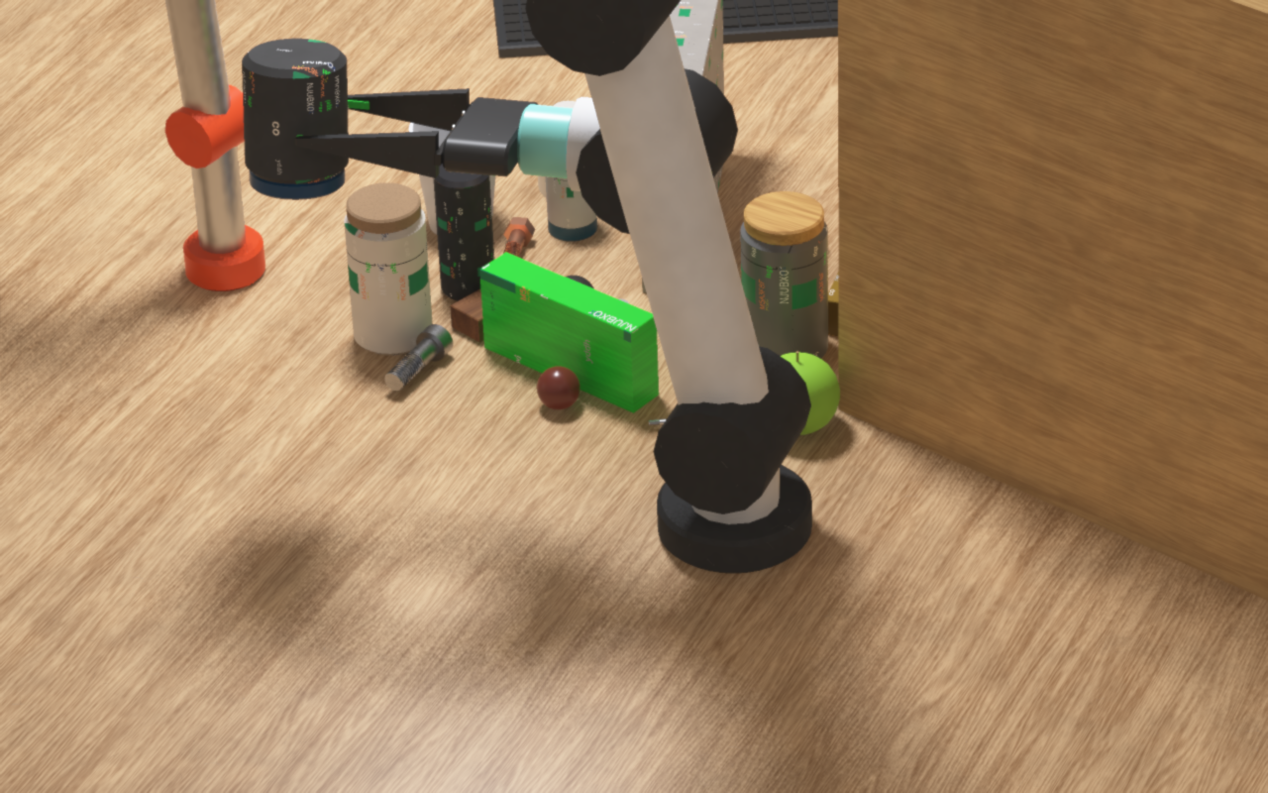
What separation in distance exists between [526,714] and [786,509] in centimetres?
32.0

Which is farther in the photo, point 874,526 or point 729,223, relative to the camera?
point 729,223

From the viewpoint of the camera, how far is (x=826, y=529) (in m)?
3.505

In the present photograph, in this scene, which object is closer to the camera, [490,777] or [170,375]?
[490,777]

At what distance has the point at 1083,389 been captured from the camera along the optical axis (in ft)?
11.268

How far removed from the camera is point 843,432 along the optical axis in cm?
362.6

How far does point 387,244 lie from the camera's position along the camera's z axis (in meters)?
3.674

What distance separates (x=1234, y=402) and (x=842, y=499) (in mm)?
391

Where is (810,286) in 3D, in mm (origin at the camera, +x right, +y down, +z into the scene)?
(161, -100, 3658)

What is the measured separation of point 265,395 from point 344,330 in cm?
12.3

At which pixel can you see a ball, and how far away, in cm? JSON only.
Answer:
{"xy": [558, 388], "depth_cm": 364.3}

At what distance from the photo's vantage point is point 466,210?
12.333 ft

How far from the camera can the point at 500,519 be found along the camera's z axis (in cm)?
353.2

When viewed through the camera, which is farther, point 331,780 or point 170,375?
point 170,375

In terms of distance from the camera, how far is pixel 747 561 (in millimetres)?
3446

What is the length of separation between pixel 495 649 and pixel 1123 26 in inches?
29.06

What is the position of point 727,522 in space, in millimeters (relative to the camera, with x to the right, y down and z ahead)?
(81, 109, 3457)

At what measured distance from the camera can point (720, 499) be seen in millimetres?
3423
